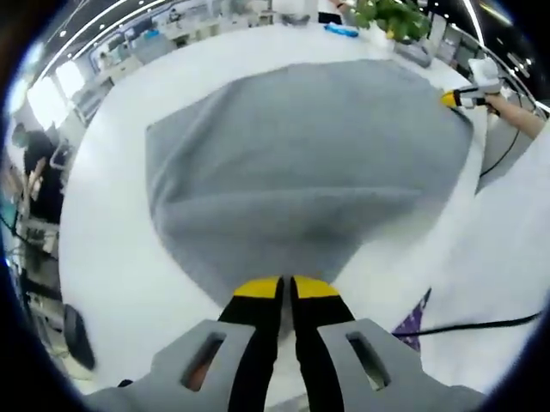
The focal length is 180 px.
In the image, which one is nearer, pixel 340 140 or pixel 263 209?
pixel 263 209

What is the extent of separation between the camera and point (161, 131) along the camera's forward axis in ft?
0.75

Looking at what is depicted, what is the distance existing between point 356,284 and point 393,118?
0.24 m

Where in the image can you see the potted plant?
[391, 15]

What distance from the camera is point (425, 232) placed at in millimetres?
141

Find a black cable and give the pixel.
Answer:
(481, 324)

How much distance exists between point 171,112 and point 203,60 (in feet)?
1.01

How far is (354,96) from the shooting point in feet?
0.81

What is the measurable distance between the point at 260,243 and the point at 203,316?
0.266 feet

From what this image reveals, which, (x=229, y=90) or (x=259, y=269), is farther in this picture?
(x=229, y=90)

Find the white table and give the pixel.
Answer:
[112,249]

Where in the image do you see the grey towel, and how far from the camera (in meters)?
[301, 163], 0.183 meters

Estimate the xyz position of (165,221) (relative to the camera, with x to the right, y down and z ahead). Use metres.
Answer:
(-0.119, 0.021, 0.158)

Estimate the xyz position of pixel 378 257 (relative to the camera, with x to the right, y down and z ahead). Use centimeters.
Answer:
(8.1, 4.8, 13.4)

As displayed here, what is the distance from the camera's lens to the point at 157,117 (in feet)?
0.83

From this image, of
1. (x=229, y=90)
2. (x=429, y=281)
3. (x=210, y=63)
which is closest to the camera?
(x=429, y=281)

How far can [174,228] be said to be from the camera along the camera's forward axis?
0.15m

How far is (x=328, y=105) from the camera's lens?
234 millimetres

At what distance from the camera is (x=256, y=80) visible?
0.28 meters

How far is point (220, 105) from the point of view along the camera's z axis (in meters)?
0.24

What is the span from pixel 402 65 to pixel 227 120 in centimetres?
63.1
